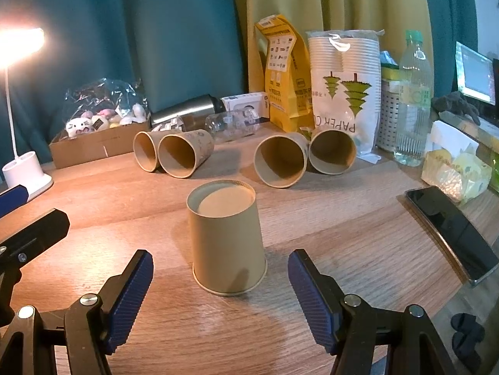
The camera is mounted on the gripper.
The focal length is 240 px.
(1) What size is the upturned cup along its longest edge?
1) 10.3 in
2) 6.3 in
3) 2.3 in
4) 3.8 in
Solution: 4) 3.8 in
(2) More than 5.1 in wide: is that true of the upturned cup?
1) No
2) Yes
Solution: 1) No
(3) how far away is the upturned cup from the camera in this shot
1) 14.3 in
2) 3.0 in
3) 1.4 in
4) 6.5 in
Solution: 4) 6.5 in
